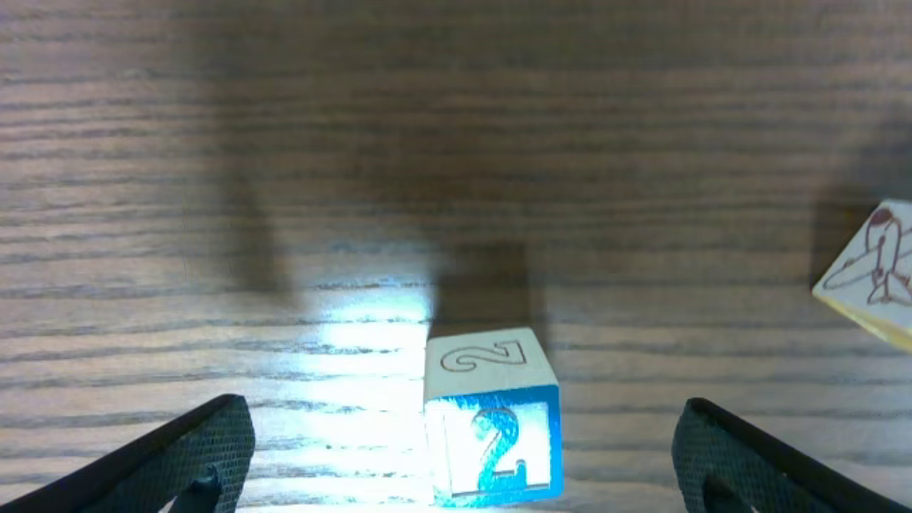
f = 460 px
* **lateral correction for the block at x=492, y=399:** 8 millimeters to the right
